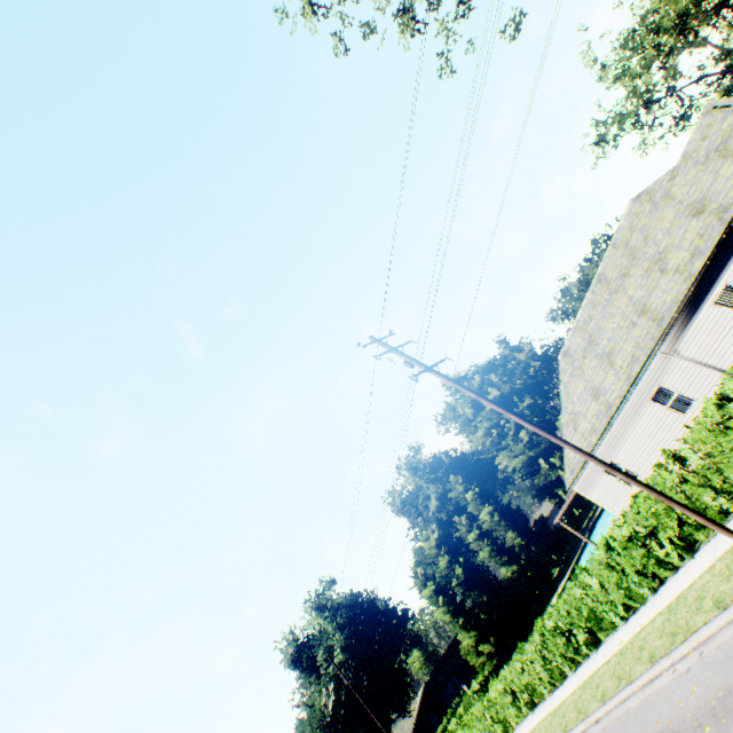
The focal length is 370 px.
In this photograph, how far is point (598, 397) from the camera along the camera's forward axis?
795 inches

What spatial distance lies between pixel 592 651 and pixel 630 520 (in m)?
6.54

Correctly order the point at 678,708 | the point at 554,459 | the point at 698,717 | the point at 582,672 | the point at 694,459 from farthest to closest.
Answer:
the point at 554,459 → the point at 582,672 → the point at 694,459 → the point at 678,708 → the point at 698,717

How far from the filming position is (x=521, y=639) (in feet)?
127

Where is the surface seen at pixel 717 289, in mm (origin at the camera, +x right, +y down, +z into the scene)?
(14255, -3139, 14883)

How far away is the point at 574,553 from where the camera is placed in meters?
38.8

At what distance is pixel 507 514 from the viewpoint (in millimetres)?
48875

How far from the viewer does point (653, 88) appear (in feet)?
122

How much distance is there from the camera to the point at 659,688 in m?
8.18

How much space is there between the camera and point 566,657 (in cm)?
1446

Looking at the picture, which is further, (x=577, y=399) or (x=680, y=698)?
(x=577, y=399)

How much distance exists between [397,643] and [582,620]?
2060 inches

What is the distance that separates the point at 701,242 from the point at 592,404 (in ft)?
30.3

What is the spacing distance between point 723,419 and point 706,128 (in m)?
25.4

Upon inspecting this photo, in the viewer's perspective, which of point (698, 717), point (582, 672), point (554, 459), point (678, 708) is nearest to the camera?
point (698, 717)

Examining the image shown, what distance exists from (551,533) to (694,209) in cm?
4286

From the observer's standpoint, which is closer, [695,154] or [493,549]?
[695,154]

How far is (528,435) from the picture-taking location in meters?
49.2

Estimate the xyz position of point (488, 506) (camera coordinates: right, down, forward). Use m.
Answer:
(16.39, 18.85, 49.25)

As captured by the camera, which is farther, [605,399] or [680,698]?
[605,399]

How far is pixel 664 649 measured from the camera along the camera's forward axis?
863 cm

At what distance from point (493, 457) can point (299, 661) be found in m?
46.1

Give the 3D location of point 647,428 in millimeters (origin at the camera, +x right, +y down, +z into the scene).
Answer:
(13977, 3103, 18219)
